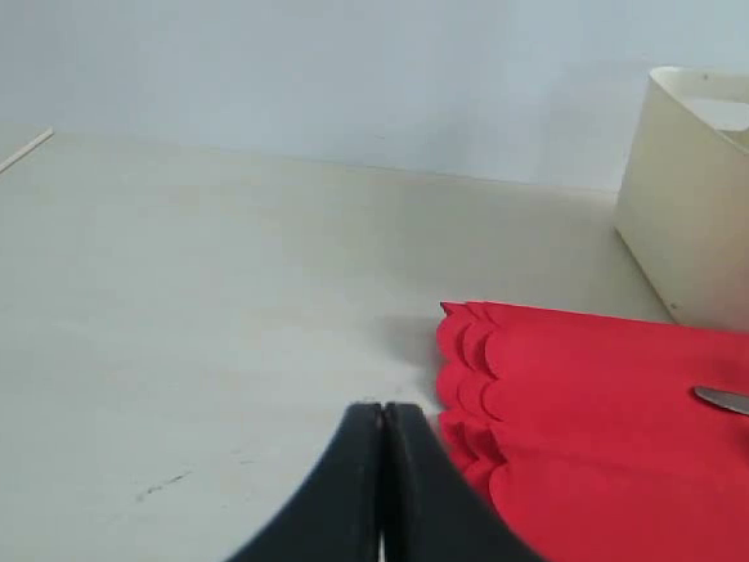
How far past the fingertips, in the pointing direction, is the red cloth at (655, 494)? Use cm. Return JSON.

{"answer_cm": 17}

What left/right and up/down correction puts the red cloth dead ahead of the jaws? Use cm. Return JSON. Count right and down as positive.

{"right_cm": 14, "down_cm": 14}

